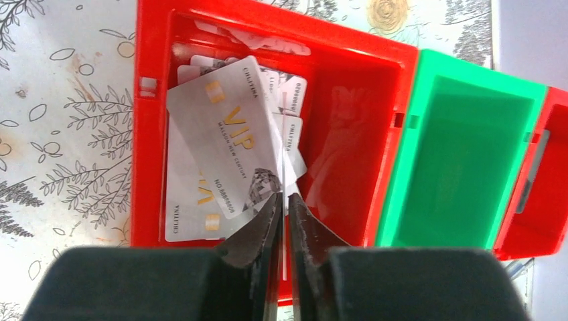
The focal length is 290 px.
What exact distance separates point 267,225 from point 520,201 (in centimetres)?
30.2

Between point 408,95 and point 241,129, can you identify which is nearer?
point 408,95

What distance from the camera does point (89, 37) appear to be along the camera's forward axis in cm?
14.4

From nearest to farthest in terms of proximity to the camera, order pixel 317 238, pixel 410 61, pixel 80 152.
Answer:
1. pixel 317 238
2. pixel 410 61
3. pixel 80 152

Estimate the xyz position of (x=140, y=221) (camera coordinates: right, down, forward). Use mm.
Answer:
(-55, 21, 108)

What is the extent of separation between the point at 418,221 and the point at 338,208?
0.414ft

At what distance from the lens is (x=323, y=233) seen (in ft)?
0.301

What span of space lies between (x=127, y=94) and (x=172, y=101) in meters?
0.026

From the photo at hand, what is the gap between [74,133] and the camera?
0.502 ft

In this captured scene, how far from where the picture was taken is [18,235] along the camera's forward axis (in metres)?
0.155

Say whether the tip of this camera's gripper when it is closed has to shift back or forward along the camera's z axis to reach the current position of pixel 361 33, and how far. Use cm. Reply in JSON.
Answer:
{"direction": "back", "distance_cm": 2.6}

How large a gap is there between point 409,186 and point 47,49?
10.87 inches

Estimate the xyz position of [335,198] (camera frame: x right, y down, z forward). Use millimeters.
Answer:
(30, 21, 176)

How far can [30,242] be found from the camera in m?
0.159

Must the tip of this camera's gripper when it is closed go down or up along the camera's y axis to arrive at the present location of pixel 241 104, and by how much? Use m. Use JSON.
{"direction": "up", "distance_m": 0.053}

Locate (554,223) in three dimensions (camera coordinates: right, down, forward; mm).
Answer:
(253, 56, 270)

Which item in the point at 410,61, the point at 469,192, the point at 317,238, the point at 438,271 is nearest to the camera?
the point at 438,271

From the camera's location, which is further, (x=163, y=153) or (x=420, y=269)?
(x=163, y=153)

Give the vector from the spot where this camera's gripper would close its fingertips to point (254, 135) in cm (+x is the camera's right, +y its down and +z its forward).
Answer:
(-1.9, -3.6, 2.9)

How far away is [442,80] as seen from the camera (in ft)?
0.522

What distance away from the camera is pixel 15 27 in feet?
0.435

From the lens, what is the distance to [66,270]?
0.105 feet

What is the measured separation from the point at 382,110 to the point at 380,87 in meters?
0.012

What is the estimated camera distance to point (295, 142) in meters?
0.193

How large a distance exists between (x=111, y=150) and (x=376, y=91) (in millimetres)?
149

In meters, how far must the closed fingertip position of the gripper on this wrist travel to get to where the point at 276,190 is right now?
0.046

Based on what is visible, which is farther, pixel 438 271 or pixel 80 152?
pixel 80 152
